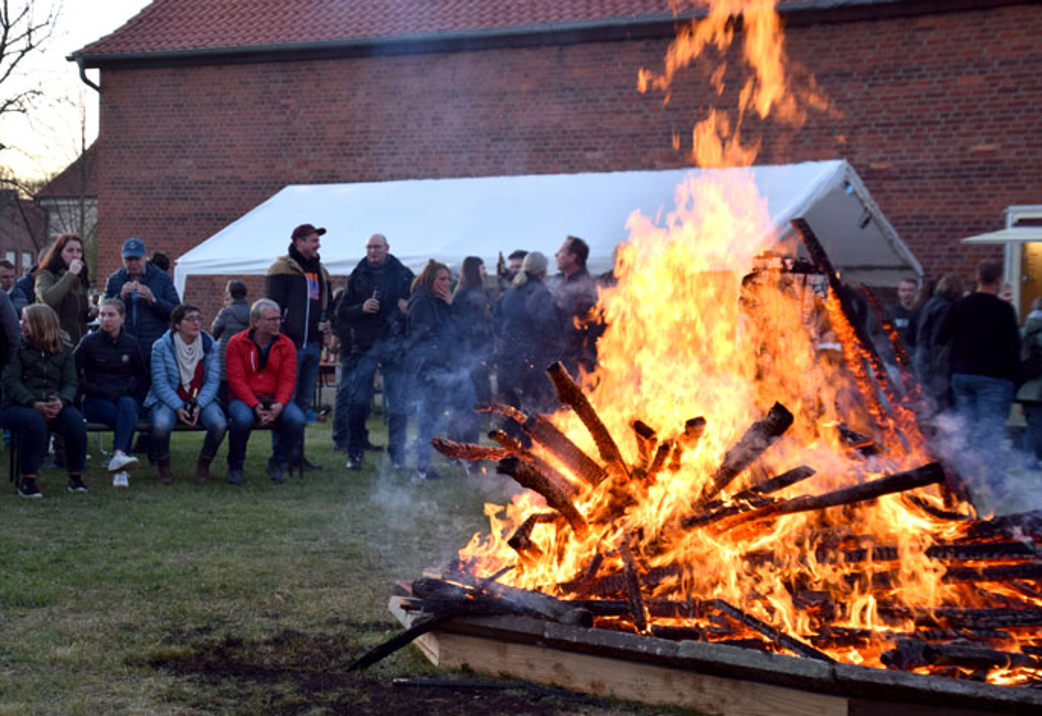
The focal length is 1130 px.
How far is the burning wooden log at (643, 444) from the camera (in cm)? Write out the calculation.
Endpoints: (637, 419), (648, 468)
True span ≈ 21.7 cm
Span in the image = √((648 - 637)² + (468 - 419)²) = 50 px
Depth = focal length · true span / span in the image = 1130 · 21.7 / 50 = 490.4 cm
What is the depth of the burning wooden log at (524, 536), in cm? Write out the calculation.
Endpoints: (551, 512), (519, 555)
True span ≈ 22.8 cm
Span in the image = √((551 - 519)² + (555 - 512)²) = 54 px
Depth = focal length · true span / span in the image = 1130 · 22.8 / 54 = 477.1 cm
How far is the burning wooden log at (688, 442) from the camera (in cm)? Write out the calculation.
Endpoints: (701, 416), (671, 469)
True span ≈ 26.8 cm
Span in the image = √((701 - 671)² + (469 - 416)²) = 61 px
Depth = focal length · true span / span in the image = 1130 · 26.8 / 61 = 496.5 cm
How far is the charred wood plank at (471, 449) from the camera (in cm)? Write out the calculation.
Endpoints: (432, 443), (510, 454)
True span ≈ 36.7 cm
Span in the image = √((510 - 432)² + (454 - 443)²) = 79 px
Depth = focal length · true span / span in the image = 1130 · 36.7 / 79 = 524.9 cm
